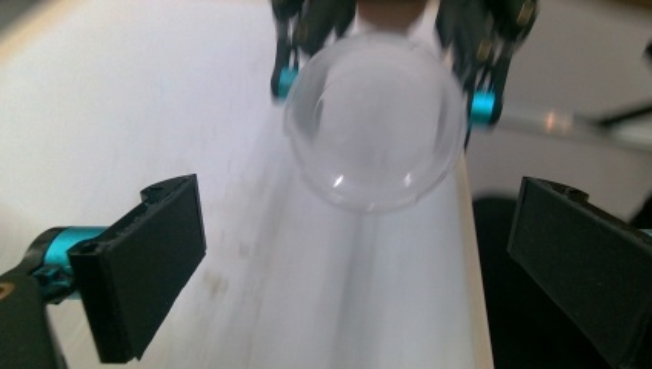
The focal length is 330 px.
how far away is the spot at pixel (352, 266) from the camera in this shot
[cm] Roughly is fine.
25 centimetres.
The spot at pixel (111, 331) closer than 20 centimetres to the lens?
Yes.
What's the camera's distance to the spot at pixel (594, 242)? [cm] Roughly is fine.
7 centimetres.
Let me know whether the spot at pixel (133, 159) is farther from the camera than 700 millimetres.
No.
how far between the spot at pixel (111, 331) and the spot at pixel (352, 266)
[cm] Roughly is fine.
20 centimetres.
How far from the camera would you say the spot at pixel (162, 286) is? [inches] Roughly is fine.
3 inches.
